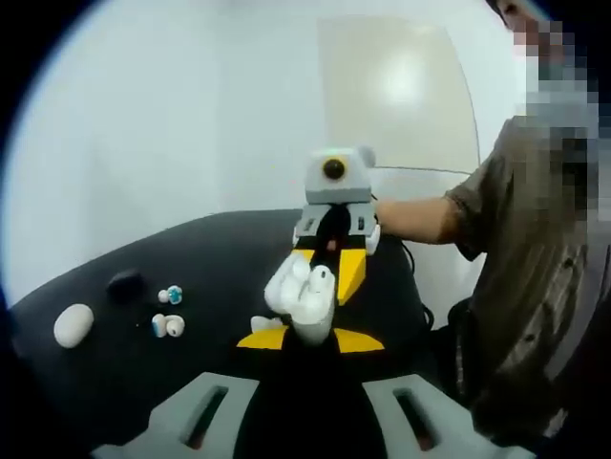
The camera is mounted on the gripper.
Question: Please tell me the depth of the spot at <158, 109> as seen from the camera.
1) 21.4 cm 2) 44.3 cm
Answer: 2

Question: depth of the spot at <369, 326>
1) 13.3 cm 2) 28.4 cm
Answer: 1

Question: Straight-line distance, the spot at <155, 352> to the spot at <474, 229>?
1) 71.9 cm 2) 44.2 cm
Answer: 2

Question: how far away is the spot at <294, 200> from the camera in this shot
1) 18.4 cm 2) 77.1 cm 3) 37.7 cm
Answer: 2

